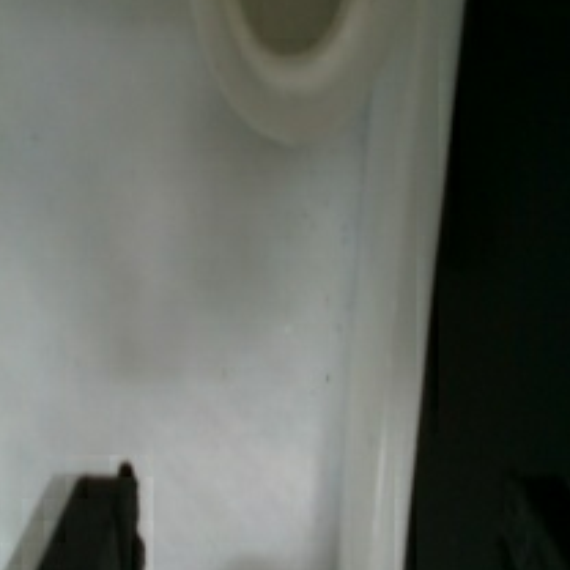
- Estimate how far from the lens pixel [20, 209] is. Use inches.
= 3.8
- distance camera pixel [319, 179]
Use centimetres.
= 10.1
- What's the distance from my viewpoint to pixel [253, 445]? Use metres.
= 0.114
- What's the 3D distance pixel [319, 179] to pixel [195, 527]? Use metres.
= 0.062
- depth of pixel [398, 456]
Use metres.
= 0.119
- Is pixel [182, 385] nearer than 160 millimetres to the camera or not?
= yes
